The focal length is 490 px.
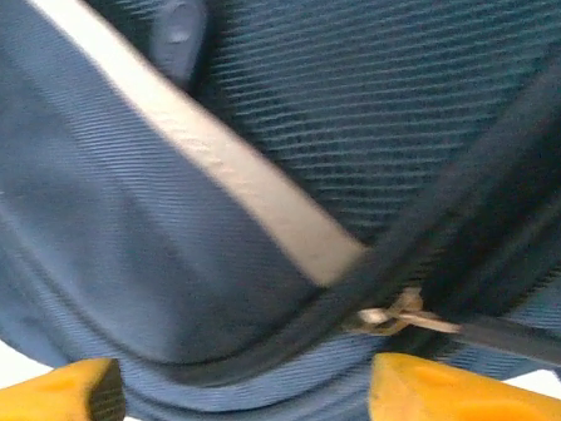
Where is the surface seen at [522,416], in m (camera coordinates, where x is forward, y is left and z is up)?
(0.074, -0.035, -0.030)

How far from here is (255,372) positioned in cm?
10.6

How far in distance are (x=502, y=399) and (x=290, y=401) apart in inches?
2.17

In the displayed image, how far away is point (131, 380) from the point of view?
0.128 meters

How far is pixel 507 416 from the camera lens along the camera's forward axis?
75 mm

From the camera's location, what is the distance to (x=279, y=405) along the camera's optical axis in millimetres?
119

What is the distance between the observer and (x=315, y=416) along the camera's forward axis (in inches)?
4.77

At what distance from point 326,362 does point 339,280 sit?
2.2cm

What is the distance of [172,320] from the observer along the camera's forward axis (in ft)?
0.370

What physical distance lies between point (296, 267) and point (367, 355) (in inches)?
0.98

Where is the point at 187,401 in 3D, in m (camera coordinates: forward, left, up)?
(0.124, 0.024, -0.048)

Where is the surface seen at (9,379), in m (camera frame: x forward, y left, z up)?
(0.277, 0.159, -0.099)

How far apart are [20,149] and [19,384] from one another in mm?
74

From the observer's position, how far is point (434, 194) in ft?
0.286

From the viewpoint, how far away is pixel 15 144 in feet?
0.422

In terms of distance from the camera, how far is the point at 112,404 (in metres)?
0.085

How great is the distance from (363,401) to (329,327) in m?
0.029
